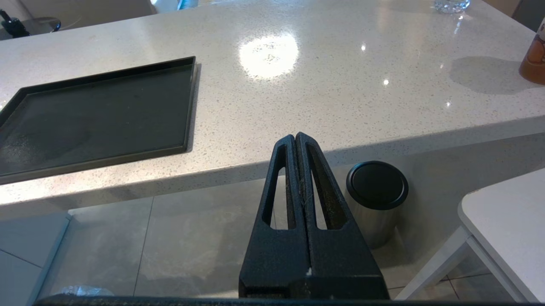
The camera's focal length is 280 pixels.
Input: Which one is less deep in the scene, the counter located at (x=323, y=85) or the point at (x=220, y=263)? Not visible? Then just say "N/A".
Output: The counter located at (x=323, y=85)
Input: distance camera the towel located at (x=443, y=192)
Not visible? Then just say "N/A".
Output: N/A
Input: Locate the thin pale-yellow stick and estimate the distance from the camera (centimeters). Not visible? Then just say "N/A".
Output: N/A
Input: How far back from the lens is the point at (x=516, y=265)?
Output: 34.9 cm
